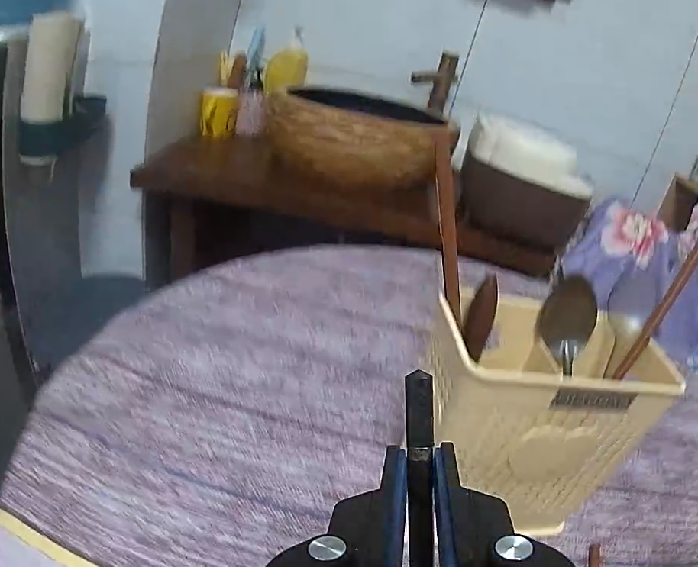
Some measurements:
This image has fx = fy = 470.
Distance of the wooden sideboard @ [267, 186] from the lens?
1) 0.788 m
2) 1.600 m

1

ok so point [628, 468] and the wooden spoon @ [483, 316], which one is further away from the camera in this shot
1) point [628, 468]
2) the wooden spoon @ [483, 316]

1

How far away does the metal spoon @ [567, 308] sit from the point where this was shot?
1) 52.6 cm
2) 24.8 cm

2

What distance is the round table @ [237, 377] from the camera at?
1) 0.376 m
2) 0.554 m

1

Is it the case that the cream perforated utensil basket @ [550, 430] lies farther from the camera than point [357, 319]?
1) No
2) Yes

1

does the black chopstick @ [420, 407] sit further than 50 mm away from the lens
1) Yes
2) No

1

